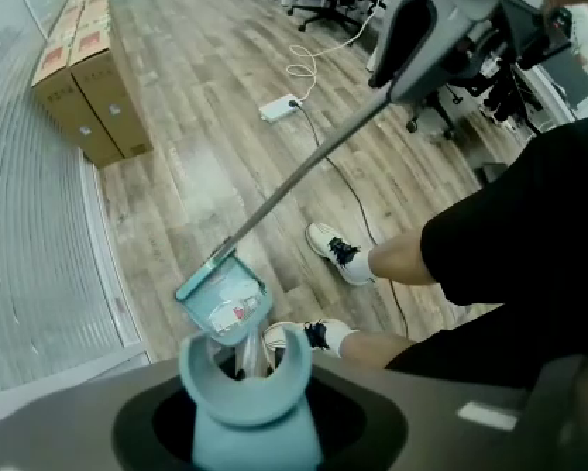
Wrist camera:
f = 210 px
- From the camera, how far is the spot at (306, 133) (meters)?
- The estimated depth of the spot at (306, 133) from the camera is 0.96 m.
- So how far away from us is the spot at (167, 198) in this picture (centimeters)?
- The distance between the lens and the spot at (167, 198) is 70 cm.
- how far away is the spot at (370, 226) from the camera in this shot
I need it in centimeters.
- Looking through the camera, the spot at (370, 226) is about 90 cm away.
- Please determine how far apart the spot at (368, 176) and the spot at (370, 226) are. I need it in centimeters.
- The estimated distance from the spot at (370, 226) to the spot at (368, 176) is 25 cm.
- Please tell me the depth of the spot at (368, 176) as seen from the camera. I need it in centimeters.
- In camera coordinates, the spot at (368, 176) has a depth of 98 cm.
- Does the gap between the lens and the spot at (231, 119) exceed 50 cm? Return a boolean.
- true
